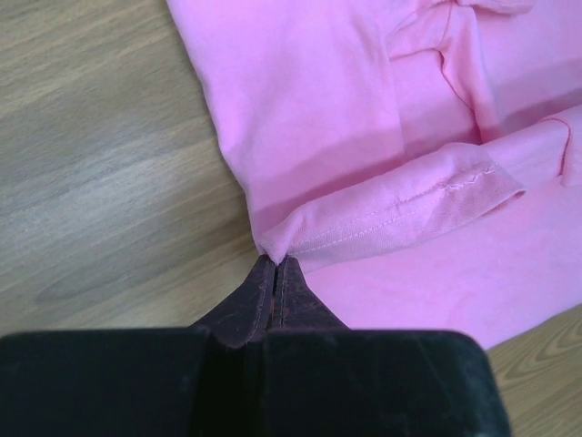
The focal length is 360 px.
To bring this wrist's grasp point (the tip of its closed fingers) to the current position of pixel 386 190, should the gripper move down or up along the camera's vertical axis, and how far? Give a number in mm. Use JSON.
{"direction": "up", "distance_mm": 30}

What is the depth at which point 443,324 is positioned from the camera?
0.231 meters

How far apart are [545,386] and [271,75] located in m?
0.317

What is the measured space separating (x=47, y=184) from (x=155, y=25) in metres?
0.090

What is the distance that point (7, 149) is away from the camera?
6.29 inches

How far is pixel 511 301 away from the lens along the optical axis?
0.791 feet

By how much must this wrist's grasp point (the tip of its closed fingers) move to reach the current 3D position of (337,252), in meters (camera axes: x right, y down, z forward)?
(0.025, -0.004, 0.003)

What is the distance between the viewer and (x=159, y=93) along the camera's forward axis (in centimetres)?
17.1

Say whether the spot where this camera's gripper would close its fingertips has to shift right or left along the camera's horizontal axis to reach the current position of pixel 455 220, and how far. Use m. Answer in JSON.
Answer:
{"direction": "right", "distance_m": 0.077}

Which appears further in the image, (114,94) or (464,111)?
(464,111)

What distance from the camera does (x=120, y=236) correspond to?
180 mm

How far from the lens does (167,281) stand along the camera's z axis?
0.191 m

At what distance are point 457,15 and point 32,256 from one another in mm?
253

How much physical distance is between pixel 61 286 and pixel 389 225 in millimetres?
163

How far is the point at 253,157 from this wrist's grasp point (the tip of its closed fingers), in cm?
6.0

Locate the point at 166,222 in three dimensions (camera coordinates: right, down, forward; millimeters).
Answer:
(-66, -1, 184)

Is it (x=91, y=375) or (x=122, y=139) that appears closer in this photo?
(x=91, y=375)

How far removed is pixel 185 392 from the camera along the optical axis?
3.3 cm

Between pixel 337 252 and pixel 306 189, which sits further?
pixel 306 189

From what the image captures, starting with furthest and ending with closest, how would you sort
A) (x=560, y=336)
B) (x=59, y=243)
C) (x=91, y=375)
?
1. (x=560, y=336)
2. (x=59, y=243)
3. (x=91, y=375)

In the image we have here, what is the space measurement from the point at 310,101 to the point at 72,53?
112mm

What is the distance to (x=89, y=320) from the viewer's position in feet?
0.605

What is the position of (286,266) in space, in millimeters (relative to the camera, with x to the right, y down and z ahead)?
(-2, 15, 127)

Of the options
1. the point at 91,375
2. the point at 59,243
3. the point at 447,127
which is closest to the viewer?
the point at 91,375

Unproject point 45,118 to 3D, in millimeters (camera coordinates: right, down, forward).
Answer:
(-114, -48, 161)

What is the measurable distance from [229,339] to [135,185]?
0.438 ft

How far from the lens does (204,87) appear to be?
170 millimetres
